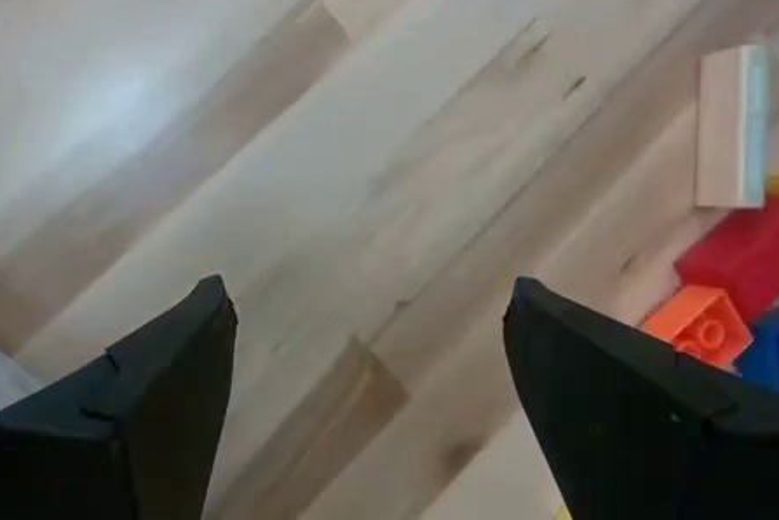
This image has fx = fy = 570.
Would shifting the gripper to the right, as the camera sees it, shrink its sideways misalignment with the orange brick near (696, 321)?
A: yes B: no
A
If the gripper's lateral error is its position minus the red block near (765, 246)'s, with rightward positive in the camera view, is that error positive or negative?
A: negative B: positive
A
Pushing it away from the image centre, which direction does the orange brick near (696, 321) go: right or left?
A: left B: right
B
